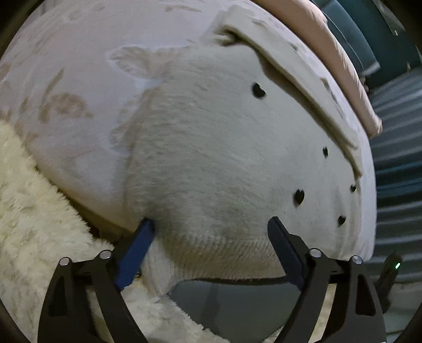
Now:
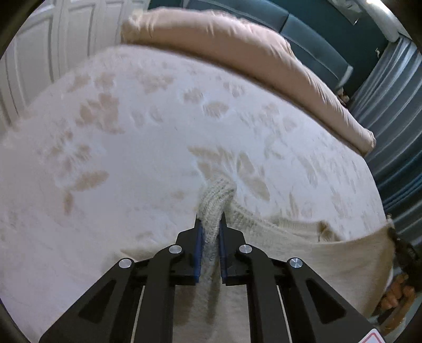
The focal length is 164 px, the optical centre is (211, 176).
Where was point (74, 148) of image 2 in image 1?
out of view
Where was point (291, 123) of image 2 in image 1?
[313, 61]
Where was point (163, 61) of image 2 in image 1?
out of view
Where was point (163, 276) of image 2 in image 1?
on the gripper
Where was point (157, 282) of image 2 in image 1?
on the gripper
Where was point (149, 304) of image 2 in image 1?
on the gripper
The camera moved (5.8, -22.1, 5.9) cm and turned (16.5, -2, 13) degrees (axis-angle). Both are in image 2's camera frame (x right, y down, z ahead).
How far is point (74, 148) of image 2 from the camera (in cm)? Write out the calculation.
Same point in image 1: out of view, so can't triangulate
Depth by eye: about 17.4 cm
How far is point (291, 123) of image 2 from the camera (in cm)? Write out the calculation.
Same point in image 1: (313, 61)
Lens distortion: too large to triangulate
Depth by eye: about 48.0 cm
